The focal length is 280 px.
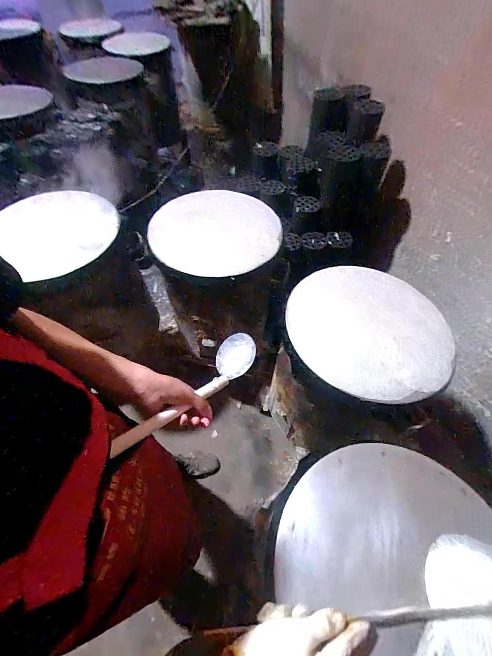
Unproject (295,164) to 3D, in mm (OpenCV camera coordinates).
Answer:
(111, -369, 642)

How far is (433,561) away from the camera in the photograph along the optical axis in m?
0.417

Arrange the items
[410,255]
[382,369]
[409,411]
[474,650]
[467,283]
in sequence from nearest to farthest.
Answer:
[474,650], [382,369], [467,283], [410,255], [409,411]

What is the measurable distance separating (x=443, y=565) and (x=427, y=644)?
0.312 feet

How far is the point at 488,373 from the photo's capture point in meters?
0.968

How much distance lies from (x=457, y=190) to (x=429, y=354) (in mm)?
635

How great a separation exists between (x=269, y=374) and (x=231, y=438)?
426 mm

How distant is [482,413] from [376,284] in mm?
737

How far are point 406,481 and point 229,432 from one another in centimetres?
89.2

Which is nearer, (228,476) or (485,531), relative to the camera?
(485,531)

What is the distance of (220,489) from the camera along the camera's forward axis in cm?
114.4

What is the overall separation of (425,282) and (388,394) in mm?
737

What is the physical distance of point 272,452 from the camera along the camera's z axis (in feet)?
4.026

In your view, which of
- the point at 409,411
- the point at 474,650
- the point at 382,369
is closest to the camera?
the point at 474,650

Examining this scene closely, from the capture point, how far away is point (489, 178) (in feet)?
2.701

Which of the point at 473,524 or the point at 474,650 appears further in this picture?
the point at 473,524

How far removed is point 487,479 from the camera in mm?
1035

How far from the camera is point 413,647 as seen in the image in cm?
36.9

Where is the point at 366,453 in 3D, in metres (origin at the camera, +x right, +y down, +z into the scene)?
(0.217, 0.225, 0.510)

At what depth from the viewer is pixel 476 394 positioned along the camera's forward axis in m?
1.029

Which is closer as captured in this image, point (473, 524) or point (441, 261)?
point (473, 524)

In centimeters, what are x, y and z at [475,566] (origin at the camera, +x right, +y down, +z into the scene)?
(33.3, 34.6, 41.3)

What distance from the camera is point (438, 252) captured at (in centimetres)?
102.7
